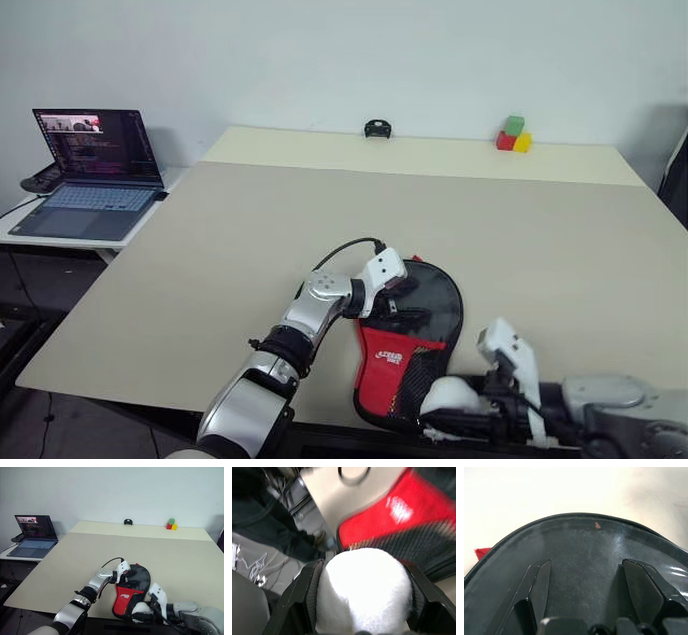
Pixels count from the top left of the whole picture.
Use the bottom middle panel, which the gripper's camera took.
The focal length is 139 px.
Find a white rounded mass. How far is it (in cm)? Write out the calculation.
Location: (365, 589)
Opposite edges: (317, 591), (412, 591)
Span in the image = 412 - 317 = 95 px
Real span ≈ 5.0 cm
Distance = focal length * real span / span in the image = 139 * 5.0 / 95 = 7.3 cm
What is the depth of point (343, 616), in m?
0.068
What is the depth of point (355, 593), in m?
0.069
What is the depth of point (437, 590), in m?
0.064
